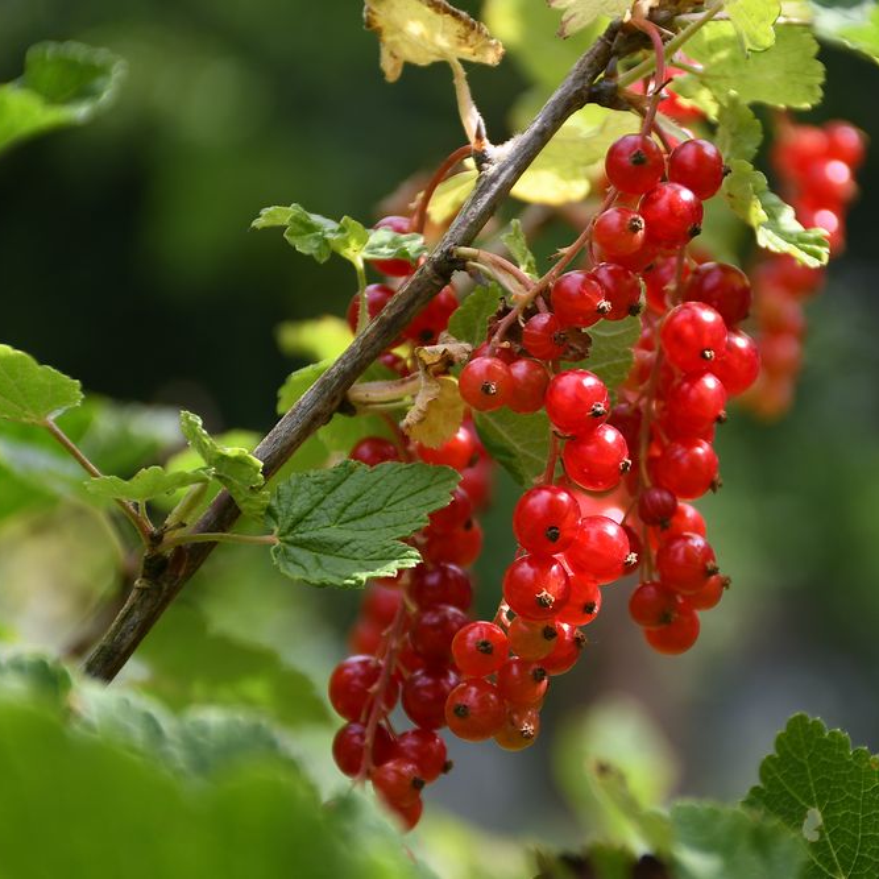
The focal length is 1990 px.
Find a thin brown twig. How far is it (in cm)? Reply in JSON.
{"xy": [352, 360], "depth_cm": 26.2}
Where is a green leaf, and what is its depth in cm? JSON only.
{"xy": [353, 519], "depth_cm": 26.0}
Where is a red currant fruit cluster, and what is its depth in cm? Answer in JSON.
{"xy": [409, 638], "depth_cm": 28.6}
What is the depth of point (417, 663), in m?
0.286
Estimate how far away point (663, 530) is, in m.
0.284
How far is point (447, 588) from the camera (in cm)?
28.1
